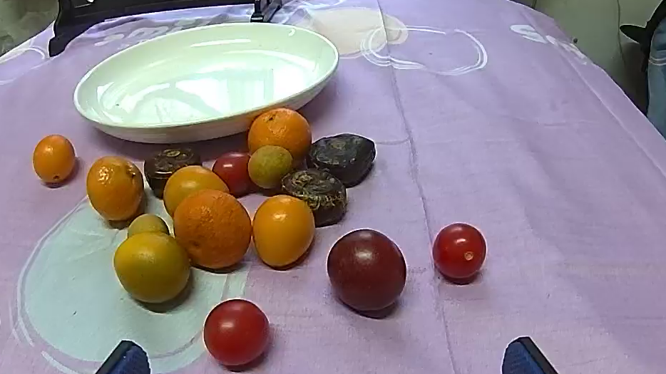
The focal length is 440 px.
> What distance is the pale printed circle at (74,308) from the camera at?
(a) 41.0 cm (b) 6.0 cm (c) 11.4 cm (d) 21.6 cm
(d) 21.6 cm
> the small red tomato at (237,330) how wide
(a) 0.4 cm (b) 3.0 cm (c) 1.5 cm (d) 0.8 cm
(b) 3.0 cm
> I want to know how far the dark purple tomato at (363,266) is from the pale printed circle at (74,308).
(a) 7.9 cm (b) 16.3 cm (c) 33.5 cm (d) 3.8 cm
(b) 16.3 cm
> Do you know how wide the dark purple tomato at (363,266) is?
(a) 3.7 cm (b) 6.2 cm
(a) 3.7 cm
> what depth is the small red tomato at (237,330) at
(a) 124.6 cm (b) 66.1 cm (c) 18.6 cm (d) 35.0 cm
(c) 18.6 cm
